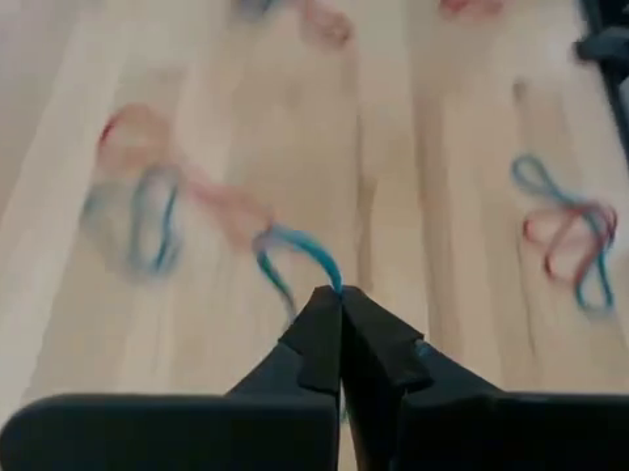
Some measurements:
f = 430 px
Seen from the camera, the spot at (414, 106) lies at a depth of 35.5 cm.
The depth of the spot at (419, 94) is 36.1 cm.
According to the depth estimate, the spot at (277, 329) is 26.1 cm from the camera.
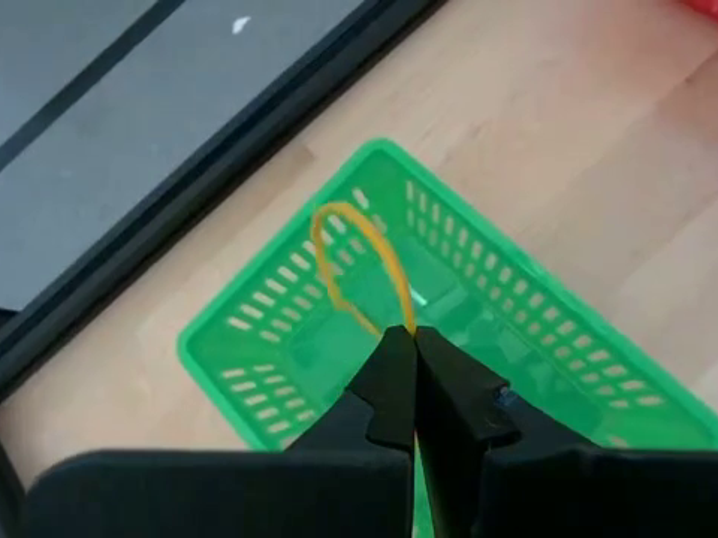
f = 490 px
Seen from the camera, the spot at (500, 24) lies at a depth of 24.2 cm.
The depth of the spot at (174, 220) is 24.1 cm.
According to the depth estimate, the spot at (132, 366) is 24.6 cm from the camera.
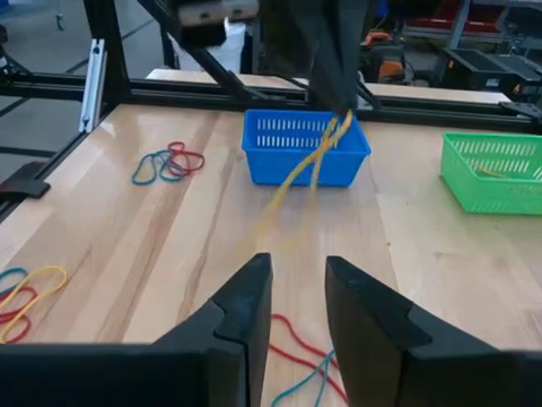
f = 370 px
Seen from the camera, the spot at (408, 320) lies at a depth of 6.7 cm.
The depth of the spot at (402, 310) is 7.1 cm.
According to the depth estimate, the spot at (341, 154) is 42.8 cm from the camera.
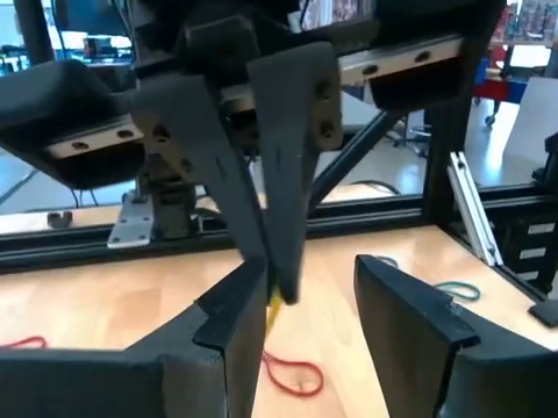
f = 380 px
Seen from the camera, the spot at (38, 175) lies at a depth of 325.7 cm.
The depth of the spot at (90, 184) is 17.5 cm.
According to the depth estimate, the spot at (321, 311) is 37.1 cm from the camera.
